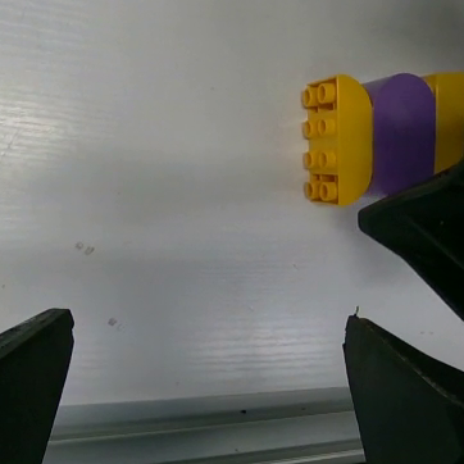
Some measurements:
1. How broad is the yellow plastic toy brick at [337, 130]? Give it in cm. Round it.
Roughly 3 cm.
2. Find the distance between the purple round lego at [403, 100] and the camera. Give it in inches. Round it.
Roughly 10 in.
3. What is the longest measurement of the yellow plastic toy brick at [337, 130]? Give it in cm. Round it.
Roughly 6 cm.
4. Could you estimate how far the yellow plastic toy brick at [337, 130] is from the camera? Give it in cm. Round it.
Roughly 24 cm.
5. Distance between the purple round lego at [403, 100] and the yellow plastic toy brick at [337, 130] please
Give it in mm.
Roughly 39 mm.
